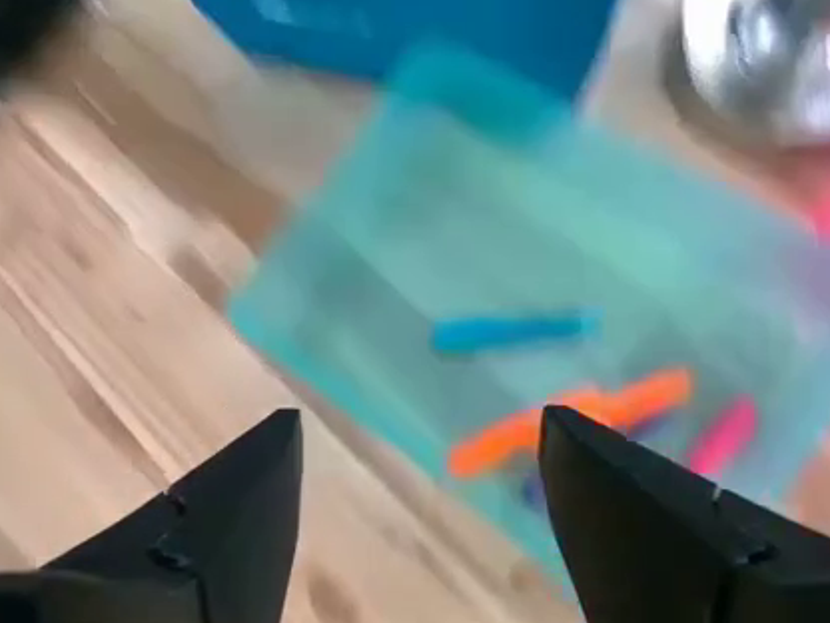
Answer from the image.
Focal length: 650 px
what's the forward distance to the blue marker near (467, 334) from the fingertips along the tool axis
Answer in cm. Number only.
24.2
Is the blue marker near (467, 334) on the left or right of the gripper as seen in the photo?
right
